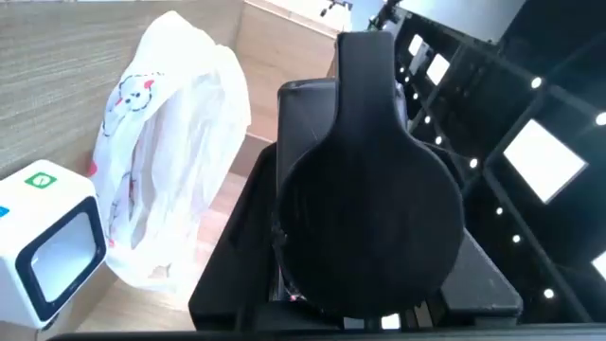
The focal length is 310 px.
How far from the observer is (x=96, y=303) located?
52.1cm

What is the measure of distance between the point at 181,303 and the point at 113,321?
11.1cm

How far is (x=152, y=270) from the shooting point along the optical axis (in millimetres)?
469

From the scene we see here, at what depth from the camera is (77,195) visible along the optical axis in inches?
10.99

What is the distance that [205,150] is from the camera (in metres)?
0.51

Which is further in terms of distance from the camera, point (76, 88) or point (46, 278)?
point (76, 88)

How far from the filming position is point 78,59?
11.75 inches

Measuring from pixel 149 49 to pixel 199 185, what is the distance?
24.5 centimetres

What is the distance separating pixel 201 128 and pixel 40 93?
246mm

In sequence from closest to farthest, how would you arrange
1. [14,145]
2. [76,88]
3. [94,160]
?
[14,145]
[76,88]
[94,160]

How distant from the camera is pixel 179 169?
20.82 inches

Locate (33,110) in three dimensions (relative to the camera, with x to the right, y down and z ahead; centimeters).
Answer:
(-23.7, -5.2, 26.9)

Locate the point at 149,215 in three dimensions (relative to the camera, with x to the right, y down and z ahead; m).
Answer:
(-0.273, 0.082, 0.544)

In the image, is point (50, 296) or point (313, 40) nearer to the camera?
point (50, 296)

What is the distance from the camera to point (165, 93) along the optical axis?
0.34 metres

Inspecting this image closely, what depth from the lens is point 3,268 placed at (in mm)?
227

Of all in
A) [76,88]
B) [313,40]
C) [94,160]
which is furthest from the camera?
[313,40]

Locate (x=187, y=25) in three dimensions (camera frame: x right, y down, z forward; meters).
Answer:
(-0.146, -0.183, 0.390)

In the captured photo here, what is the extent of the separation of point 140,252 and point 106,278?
9.8 cm

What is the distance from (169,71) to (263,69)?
0.48m

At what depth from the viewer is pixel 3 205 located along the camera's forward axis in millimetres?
242

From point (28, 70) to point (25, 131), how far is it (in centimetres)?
5.4

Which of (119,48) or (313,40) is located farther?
(313,40)
